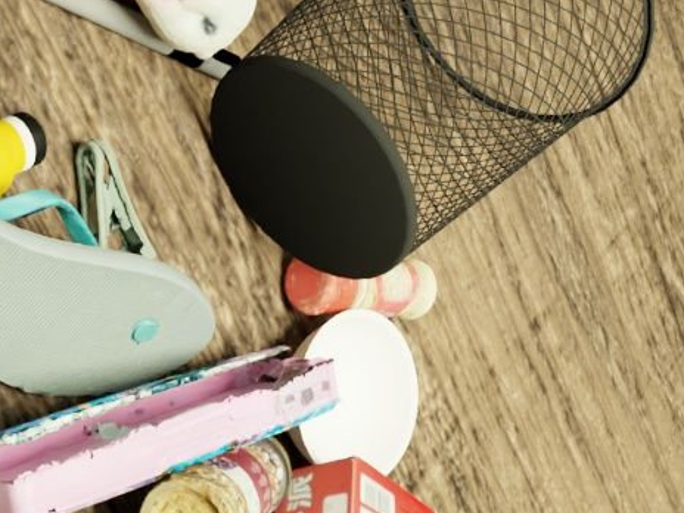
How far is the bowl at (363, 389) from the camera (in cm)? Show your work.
Edge pixels: (373, 311), (374, 468)
True span ≈ 9.9 cm
Apparent span = √((374 − 373)² + (468 − 311)²) = 157 px
Focal length ≈ 1350 px
Depth = focal length × true span / apparent span = 1350 × 9.9 / 157 = 85.1 cm
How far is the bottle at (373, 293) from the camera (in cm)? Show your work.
Edge pixels: (283, 289), (437, 289)
True span ≈ 9.8 cm
Apparent span = 437 − 283 = 154 px
Depth = focal length × true span / apparent span = 1350 × 9.8 / 154 = 85.9 cm
